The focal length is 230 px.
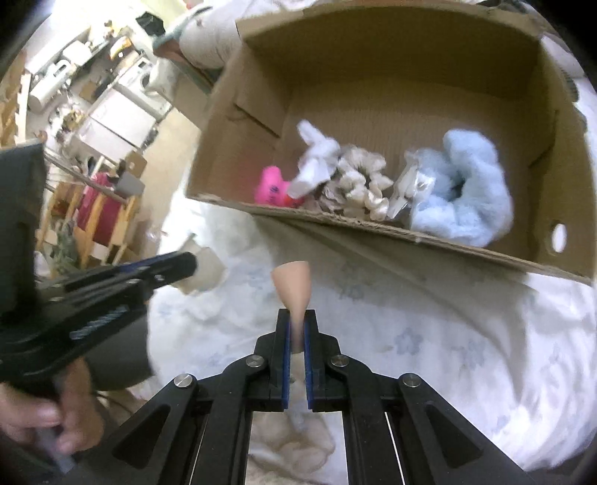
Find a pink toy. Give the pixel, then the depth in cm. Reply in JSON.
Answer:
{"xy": [274, 186], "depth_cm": 20.1}

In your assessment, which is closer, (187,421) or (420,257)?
(187,421)

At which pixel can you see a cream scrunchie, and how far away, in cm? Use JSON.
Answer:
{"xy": [361, 183], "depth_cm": 17.3}

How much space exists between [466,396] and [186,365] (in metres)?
0.282

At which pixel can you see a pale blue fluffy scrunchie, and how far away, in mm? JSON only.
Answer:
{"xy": [466, 186], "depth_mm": 118}

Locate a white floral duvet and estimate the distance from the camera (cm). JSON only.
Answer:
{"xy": [447, 335], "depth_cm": 13.9}

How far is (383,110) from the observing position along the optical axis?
0.186 m

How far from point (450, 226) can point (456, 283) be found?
0.045 meters

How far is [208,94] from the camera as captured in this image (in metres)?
0.466

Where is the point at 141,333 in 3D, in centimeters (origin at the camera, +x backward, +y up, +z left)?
(-27.8, -11.3, 23.5)

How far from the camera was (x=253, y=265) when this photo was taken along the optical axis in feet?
0.739

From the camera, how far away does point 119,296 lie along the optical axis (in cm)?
8.3

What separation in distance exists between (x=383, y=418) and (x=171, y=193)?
1.545 m

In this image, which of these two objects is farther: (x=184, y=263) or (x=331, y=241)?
(x=331, y=241)

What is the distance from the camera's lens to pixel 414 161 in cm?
14.7

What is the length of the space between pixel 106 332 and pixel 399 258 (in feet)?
0.620

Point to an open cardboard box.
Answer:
[392, 48]

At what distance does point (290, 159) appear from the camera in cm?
23.6

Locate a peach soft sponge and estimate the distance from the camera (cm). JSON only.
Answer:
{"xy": [293, 287], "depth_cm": 12.3}

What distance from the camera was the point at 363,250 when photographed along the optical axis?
7.03 inches

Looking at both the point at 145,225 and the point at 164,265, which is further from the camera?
the point at 145,225

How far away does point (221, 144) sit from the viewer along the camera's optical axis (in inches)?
7.12

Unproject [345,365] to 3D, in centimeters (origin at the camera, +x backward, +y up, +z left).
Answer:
(-7.5, -3.8, -1.8)
